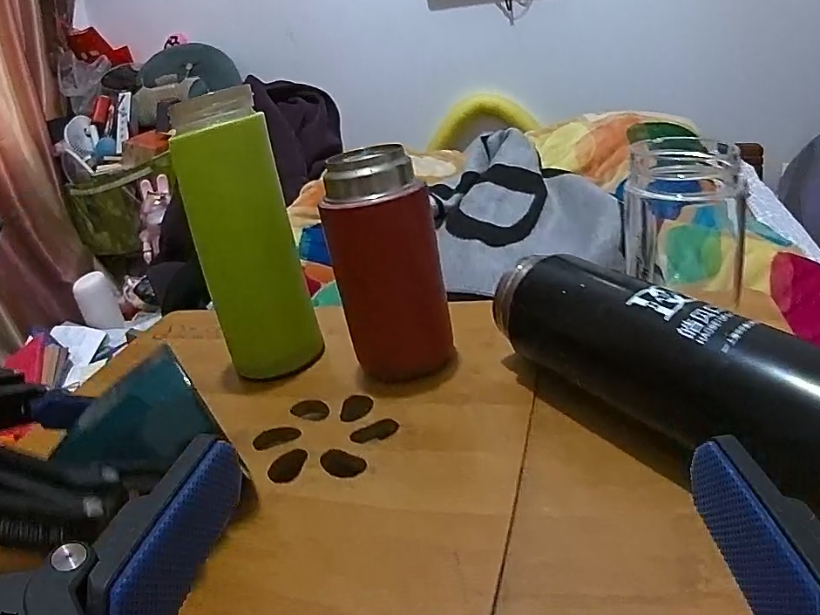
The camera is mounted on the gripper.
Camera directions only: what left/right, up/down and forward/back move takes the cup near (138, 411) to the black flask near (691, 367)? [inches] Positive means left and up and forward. -8.7, +0.8, +0.3
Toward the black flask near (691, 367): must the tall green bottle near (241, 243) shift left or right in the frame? right
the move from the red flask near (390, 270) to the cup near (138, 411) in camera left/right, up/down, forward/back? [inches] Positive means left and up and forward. +3.7, -2.4, -3.7
